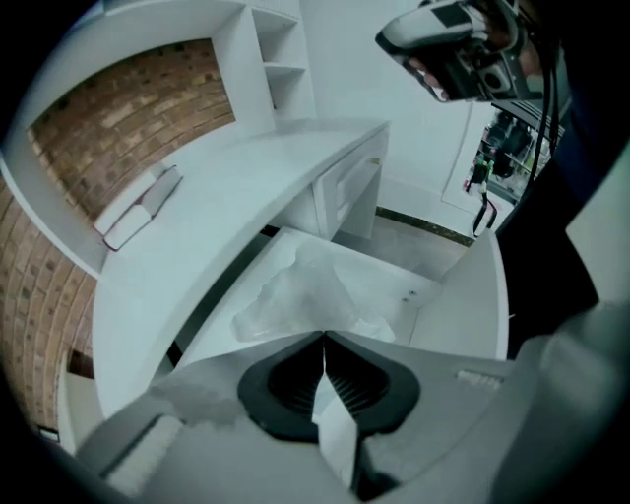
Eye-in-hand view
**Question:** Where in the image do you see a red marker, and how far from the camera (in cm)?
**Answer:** Red marker not found.

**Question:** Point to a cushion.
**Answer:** Not in frame.

**Question:** How far away does the spot at (352, 180) sit from the point where this was shot?
**Answer:** 28.6 centimeters.

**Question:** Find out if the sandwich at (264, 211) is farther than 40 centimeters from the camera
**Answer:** No sandwich in view.

**Question:** Does the spot at (193, 300) sit beyond the 20 centimeters mark from the camera?
**Answer:** No.

**Question:** Would the spot at (410, 257) be farther from the viewpoint than the white counter at (227, 196)?
**Answer:** Yes.

